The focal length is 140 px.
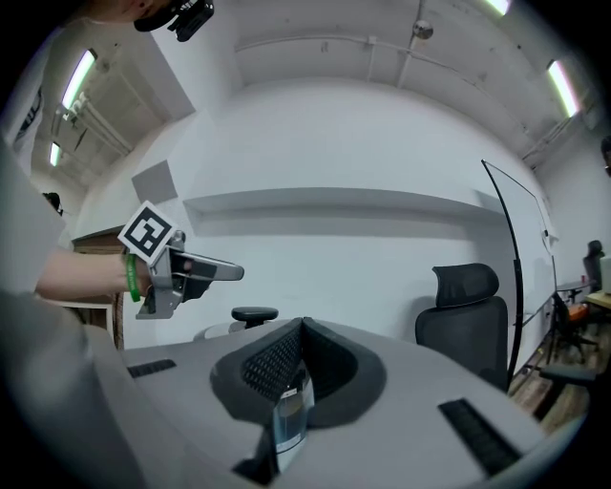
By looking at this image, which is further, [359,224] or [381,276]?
[359,224]

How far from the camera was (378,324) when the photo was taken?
21.23 inches

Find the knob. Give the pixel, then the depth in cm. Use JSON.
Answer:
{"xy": [254, 312], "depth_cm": 25.8}

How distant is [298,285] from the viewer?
0.61 meters

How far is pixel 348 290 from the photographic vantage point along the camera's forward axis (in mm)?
591

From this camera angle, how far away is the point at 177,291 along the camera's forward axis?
6.88 inches

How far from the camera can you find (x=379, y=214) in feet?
2.21

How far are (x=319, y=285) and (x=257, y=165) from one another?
609 millimetres

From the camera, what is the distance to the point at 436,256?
0.59 m

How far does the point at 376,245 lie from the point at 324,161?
0.45 m

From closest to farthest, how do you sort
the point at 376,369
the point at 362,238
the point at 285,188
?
the point at 376,369 → the point at 285,188 → the point at 362,238

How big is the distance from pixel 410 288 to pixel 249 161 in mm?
963

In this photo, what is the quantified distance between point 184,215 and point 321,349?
2.835 feet

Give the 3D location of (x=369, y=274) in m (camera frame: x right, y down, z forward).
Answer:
(0.291, 0.124, 0.602)

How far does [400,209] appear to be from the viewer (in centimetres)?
66.6

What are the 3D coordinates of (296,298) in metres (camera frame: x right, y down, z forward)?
(-0.035, 0.223, 0.598)

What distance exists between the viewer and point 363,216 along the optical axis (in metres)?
0.68

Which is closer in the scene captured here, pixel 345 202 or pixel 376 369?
pixel 376 369
